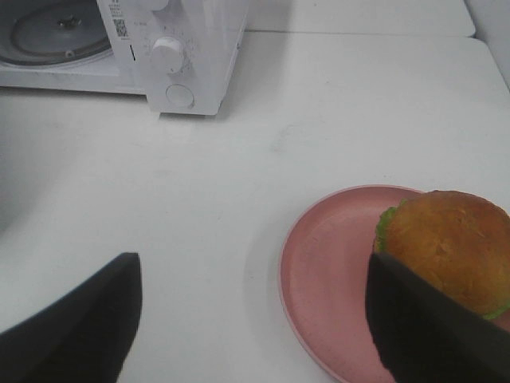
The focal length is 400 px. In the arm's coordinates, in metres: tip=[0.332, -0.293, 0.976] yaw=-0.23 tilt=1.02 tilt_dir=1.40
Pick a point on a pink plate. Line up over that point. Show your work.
Pink plate: pixel (327, 264)
Going straight down, the gripper lands: below the picture
Gap right in the picture: about 0.051 m
Gap up in the picture: about 0.115 m
Picture right, in the arm's axes = (cos(yaw), sin(yaw)) = (cos(-0.23), sin(-0.23)) = (0.974, -0.228)
Picture up, in the arm's axes = (-sin(yaw), cos(yaw)) = (0.228, 0.974)
Move = gap right * picture right + gap up * picture up = 0.051 * (0.974, -0.228) + 0.115 * (0.228, 0.974) = (0.076, 0.100) m
Target = tip + move = (0.332, -0.293) + (0.076, 0.100) = (0.408, -0.193) m
Length of the move = sqrt(0.076^2 + 0.100^2) = 0.126 m
Lined up before the move (within 0.02 m)? 0.126 >= 0.02, so no
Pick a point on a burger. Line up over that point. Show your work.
Burger: pixel (450, 239)
Going straight down, the gripper lands: below the picture
Gap right in the picture: about 0.121 m
Gap up in the picture: about 0.079 m
Picture right, in the arm's axes = (cos(yaw), sin(yaw)) = (cos(-0.23), sin(-0.23)) = (0.974, -0.228)
Picture up, in the arm's axes = (-sin(yaw), cos(yaw)) = (0.228, 0.974)
Move = gap right * picture right + gap up * picture up = 0.121 * (0.974, -0.228) + 0.079 * (0.228, 0.974) = (0.136, 0.049) m
Target = tip + move = (0.332, -0.293) + (0.136, 0.049) = (0.468, -0.244) m
Length of the move = sqrt(0.136^2 + 0.049^2) = 0.145 m
Lined up before the move (within 0.02 m)? 0.145 >= 0.02, so no
